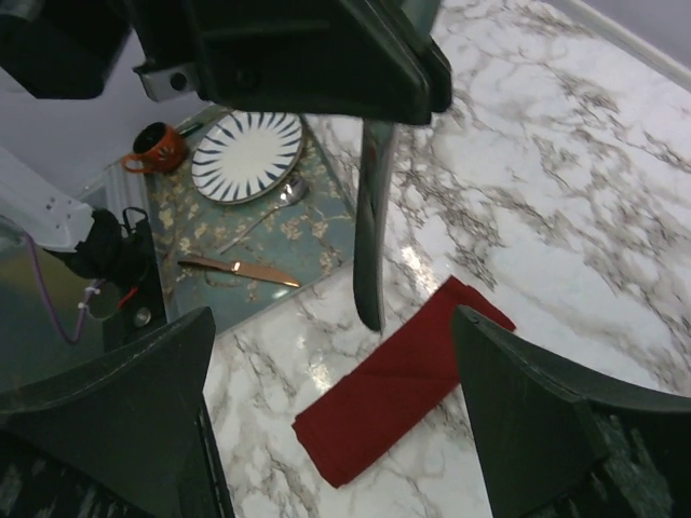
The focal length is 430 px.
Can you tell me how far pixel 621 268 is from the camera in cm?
44.1

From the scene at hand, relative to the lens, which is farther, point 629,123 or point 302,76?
point 629,123

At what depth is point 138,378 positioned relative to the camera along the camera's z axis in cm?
9.6

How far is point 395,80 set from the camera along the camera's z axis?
0.352 ft

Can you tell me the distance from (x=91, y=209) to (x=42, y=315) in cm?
28.6

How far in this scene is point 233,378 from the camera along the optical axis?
1.778 ft

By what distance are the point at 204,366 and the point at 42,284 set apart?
0.768 meters

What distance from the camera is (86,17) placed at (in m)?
0.211

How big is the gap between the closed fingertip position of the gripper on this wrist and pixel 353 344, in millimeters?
365

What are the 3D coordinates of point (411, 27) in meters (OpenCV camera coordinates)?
(0.016, -0.060, 0.108)

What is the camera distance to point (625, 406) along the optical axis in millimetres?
62

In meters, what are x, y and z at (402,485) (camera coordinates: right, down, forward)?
(0.054, 0.226, 0.424)

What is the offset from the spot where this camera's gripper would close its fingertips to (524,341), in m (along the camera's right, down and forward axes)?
(0.051, 0.001, -0.040)

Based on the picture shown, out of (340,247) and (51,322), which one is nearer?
(340,247)

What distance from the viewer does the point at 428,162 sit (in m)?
0.581

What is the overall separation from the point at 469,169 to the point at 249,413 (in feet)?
1.359

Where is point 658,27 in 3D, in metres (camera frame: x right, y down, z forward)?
(0.380, -0.287, 0.515)

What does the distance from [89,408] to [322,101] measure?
3.94 inches

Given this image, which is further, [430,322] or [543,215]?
[543,215]

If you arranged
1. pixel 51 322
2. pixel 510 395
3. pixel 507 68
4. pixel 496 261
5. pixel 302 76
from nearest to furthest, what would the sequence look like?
pixel 510 395, pixel 302 76, pixel 496 261, pixel 507 68, pixel 51 322

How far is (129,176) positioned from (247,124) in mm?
266

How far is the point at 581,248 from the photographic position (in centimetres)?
46.3

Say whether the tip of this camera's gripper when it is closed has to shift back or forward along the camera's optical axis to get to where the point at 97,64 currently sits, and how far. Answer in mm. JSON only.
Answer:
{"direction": "forward", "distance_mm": 71}

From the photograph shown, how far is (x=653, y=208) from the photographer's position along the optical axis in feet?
1.493

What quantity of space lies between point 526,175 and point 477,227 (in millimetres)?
91

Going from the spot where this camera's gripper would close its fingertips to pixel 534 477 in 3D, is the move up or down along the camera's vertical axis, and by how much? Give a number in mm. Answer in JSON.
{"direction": "down", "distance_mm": 24}

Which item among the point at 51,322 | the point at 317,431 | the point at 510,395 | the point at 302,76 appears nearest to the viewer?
the point at 510,395
